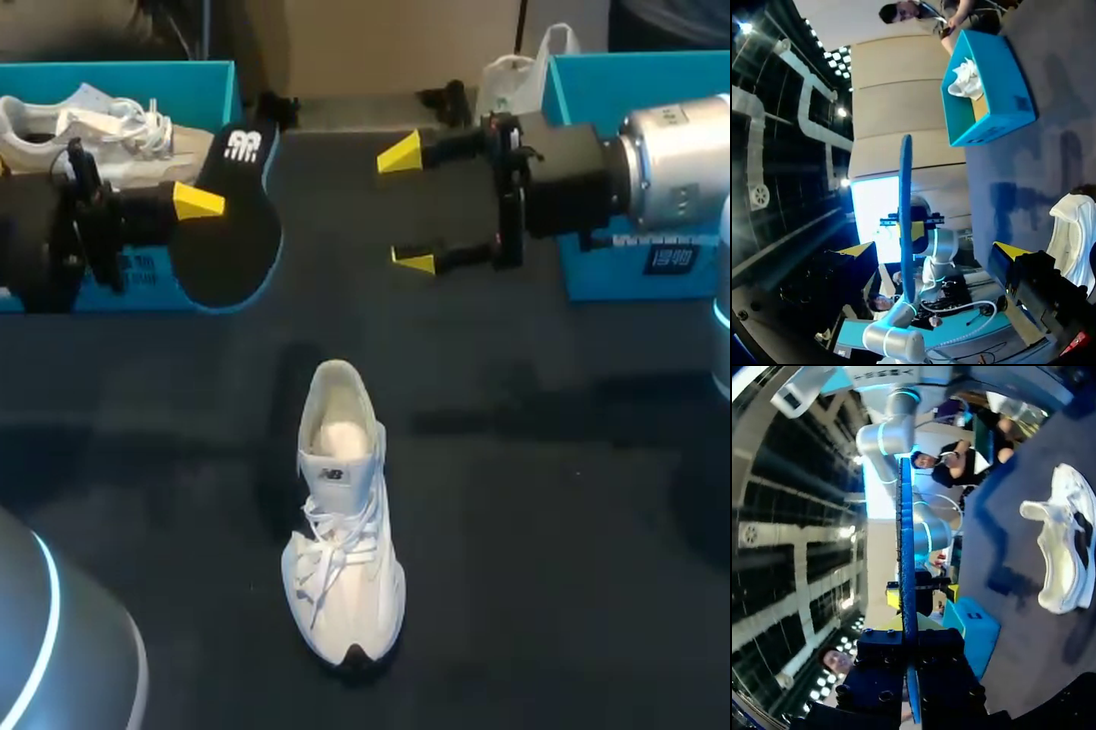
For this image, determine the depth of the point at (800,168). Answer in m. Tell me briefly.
Looks like 3.59 meters.
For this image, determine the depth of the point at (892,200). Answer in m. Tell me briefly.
Looks like 1.84 meters.
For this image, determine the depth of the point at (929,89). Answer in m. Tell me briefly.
Looks like 2.12 meters.
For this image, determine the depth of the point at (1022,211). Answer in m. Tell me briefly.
Looks like 0.40 meters.
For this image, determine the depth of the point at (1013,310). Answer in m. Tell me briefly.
Looks like 1.36 meters.
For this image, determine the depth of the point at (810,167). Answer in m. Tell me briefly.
Looks like 3.98 meters.
